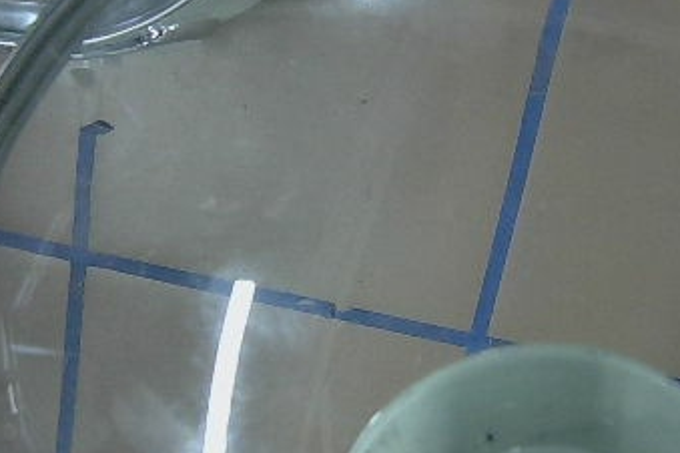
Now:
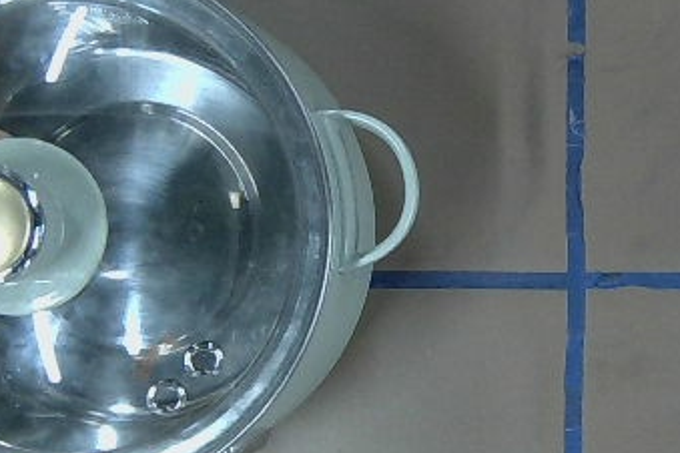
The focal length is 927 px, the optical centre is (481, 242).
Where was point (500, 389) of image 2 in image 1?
[471, 37]
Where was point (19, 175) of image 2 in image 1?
out of view
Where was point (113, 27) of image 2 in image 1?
out of view
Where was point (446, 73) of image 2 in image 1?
out of view
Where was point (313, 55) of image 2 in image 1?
out of view
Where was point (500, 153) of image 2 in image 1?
out of view
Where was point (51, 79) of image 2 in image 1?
out of view
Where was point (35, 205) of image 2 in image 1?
out of view
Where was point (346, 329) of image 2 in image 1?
out of view
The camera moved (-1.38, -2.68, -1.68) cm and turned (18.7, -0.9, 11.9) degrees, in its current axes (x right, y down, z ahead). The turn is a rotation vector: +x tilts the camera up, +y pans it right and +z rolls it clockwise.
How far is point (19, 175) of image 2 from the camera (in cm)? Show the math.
In image 1: out of view, so can't triangulate
Estimated depth ≈ 33.9 cm
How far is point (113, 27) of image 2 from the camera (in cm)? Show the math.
In image 1: out of view, so can't triangulate
Estimated depth ≈ 43.1 cm
